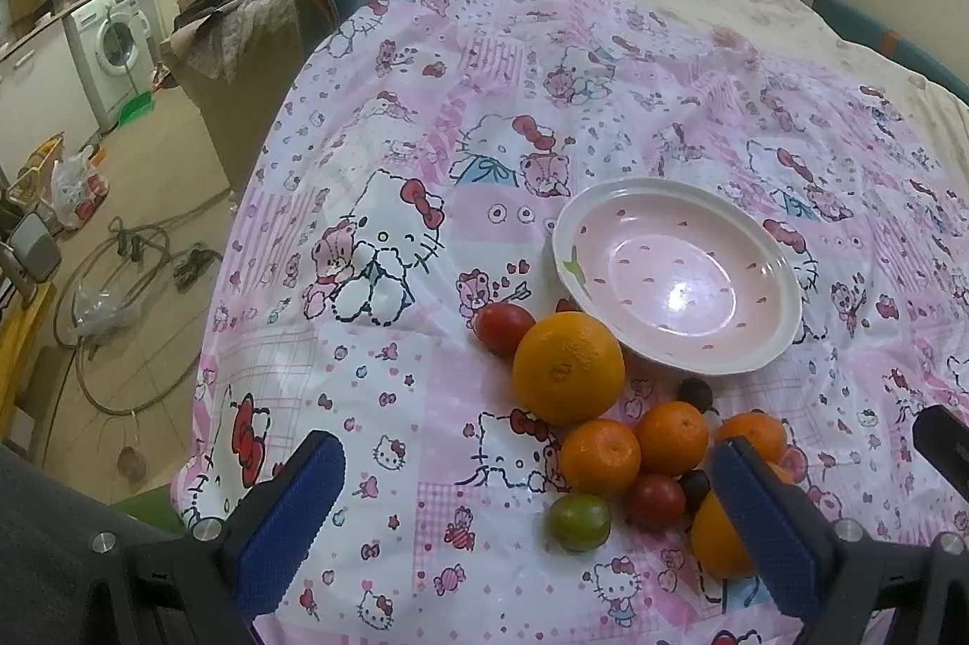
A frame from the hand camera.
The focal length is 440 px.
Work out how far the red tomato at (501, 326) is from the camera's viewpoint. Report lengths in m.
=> The red tomato at (501, 326) sits about 0.257 metres away.
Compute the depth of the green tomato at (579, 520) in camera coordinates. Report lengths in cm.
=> Estimated at 19.3 centimetres.
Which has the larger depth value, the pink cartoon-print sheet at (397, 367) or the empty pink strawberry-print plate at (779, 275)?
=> Looks like the empty pink strawberry-print plate.
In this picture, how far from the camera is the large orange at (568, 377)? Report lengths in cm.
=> 22.2 centimetres from the camera.
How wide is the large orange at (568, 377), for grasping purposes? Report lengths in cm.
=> I'd say 6.1 centimetres.
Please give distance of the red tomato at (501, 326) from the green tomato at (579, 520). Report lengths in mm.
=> Approximately 120 millimetres.
